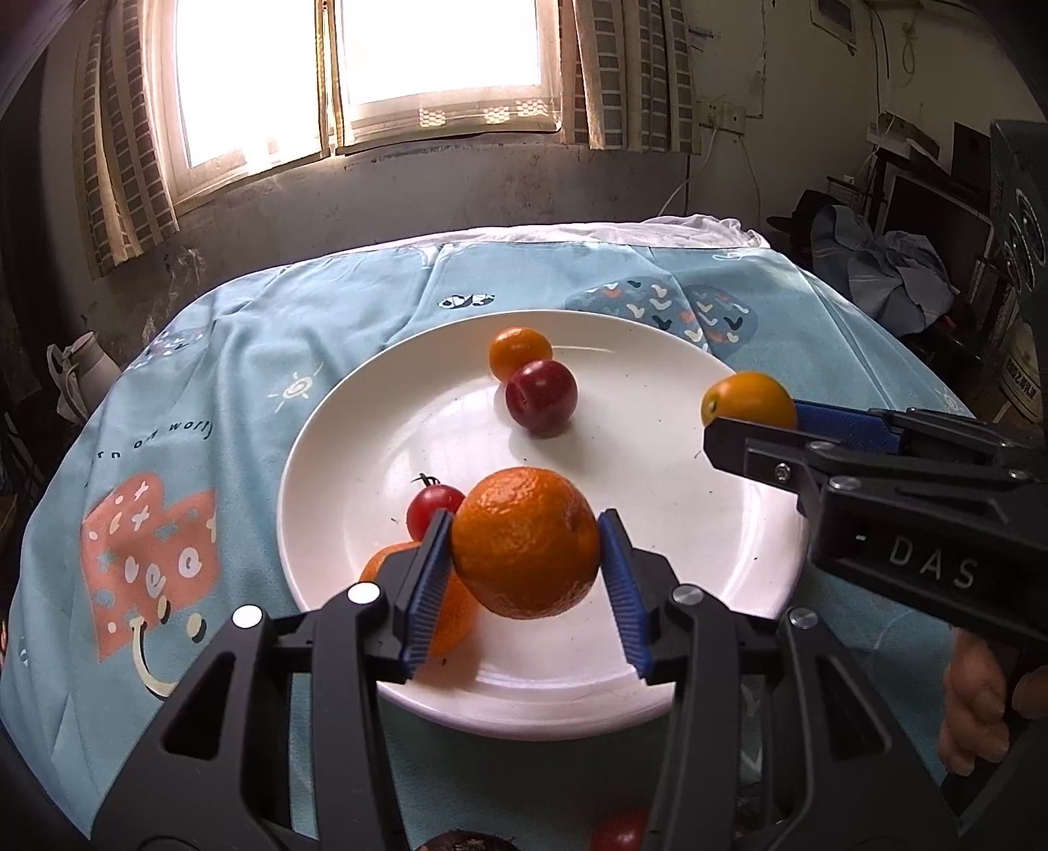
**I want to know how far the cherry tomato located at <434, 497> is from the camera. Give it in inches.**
Close to 6 inches.

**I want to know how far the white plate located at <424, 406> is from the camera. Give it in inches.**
Close to 10 inches.

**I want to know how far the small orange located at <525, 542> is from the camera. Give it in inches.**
Close to 4 inches.

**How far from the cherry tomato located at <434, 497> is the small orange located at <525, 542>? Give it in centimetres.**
Just about 8 centimetres.

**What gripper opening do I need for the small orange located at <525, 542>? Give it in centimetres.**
Around 4 centimetres across.

